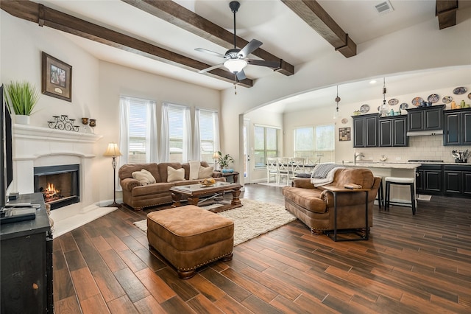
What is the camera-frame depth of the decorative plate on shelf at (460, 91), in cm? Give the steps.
Edge pixels: (452, 91), (467, 89)
Physical size parallel to the image plane ≈ 39.2 cm
Apparent size = √((467 - 452)² + (91 - 89)²) = 15 px
Focal length ≈ 220 px
Distance = focal length · physical size / apparent size = 220 · 39.2 / 15 = 574.9 cm
